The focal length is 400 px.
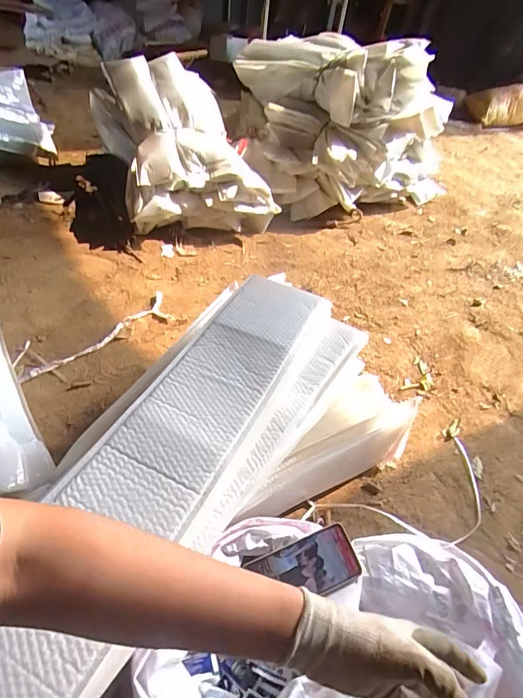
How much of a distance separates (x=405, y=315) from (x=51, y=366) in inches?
39.64

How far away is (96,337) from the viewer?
3.612ft

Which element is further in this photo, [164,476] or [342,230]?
[342,230]

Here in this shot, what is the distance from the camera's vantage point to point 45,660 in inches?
15.21

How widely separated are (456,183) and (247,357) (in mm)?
1716

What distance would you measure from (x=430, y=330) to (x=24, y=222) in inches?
55.45

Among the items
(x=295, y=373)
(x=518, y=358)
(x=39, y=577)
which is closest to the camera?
(x=39, y=577)

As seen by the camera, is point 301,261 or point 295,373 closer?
point 295,373

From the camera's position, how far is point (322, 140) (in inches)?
58.55

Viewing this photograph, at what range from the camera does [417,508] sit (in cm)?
82.5

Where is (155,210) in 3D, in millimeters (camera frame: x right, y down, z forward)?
(-358, -468, 1356)

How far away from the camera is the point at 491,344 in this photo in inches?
45.27

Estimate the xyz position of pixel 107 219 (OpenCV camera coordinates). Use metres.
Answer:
(-0.556, -0.469, 1.455)

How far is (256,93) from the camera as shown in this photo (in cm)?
155.1

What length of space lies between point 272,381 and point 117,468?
26.4 centimetres

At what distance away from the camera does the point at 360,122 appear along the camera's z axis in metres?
1.396

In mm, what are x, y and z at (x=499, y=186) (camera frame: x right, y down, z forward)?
(1139, -775, 1922)

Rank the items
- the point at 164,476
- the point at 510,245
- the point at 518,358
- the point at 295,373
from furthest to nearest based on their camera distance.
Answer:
the point at 510,245 > the point at 518,358 > the point at 295,373 > the point at 164,476

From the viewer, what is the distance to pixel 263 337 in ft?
2.329

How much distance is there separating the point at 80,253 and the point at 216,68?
162.8 cm

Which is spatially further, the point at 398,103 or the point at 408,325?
the point at 398,103

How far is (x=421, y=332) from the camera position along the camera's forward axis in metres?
1.175

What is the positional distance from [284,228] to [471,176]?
43.71 inches
